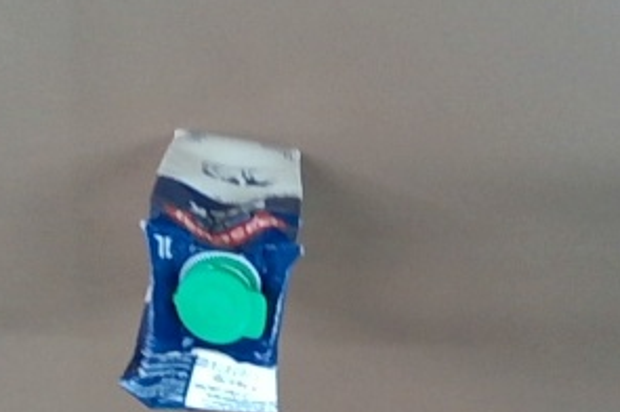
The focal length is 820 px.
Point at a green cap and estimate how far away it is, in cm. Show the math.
Pixel: (221, 303)
Edge pixels: (173, 298), (265, 298)
Apparent size = 265 − 173 = 92 px
Actual size ≈ 3.5 cm
Depth = focal length × actual size / apparent size = 820 × 3.5 / 92 = 31.2 cm
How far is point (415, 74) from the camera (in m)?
0.466
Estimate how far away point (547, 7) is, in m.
0.454
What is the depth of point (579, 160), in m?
0.485
